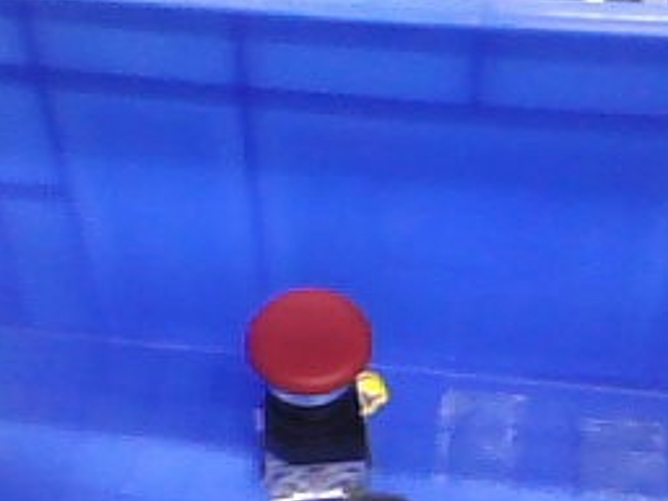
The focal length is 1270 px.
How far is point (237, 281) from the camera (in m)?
0.436
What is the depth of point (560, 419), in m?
0.441
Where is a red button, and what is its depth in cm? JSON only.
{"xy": [310, 333], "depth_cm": 37.6}
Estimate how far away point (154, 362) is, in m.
0.462
